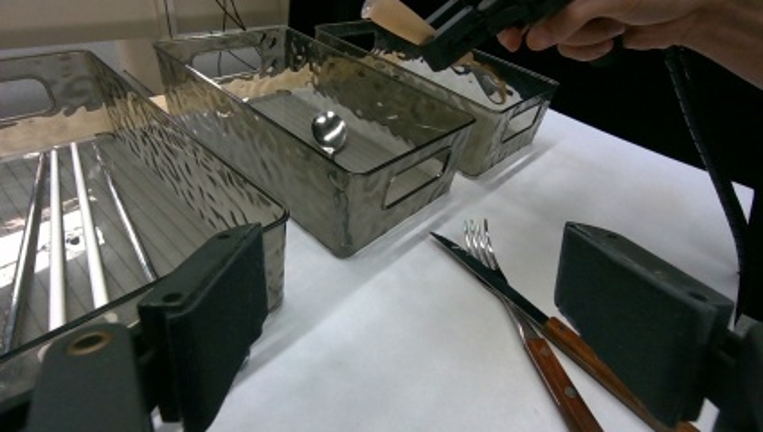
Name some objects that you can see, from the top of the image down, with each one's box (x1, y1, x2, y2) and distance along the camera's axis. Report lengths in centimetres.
1. clear gray plastic bin: [315, 20, 558, 176], 49.3 cm
2. clear gray plastic bin: [155, 27, 473, 257], 45.9 cm
3. clear gray plastic bin: [0, 50, 288, 400], 29.5 cm
4. metal spoon: [311, 110, 347, 157], 38.8 cm
5. white chopstick: [70, 142, 108, 308], 22.4 cm
6. white chopstick: [49, 149, 67, 329], 21.5 cm
7. fork with wooden handle: [464, 221, 603, 432], 21.6 cm
8. knife with wooden handle: [432, 232, 696, 432], 25.4 cm

